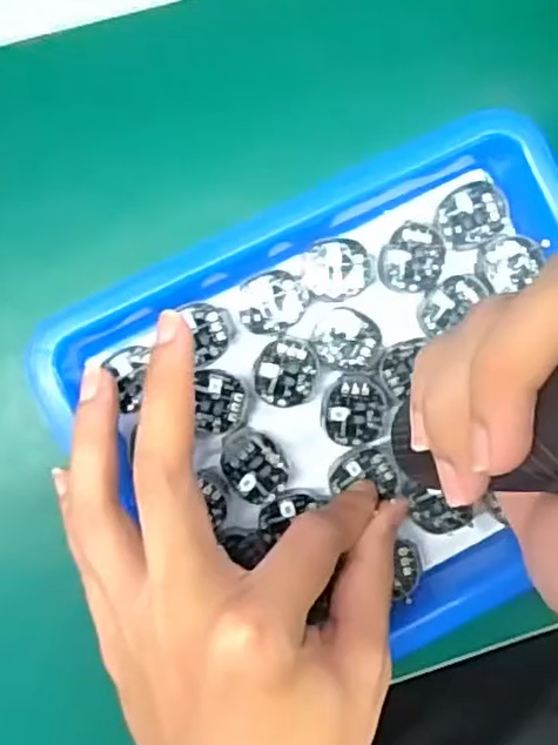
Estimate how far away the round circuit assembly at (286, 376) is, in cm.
29.0
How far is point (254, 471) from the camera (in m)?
0.280
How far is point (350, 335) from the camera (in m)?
0.291
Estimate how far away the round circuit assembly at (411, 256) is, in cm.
29.4
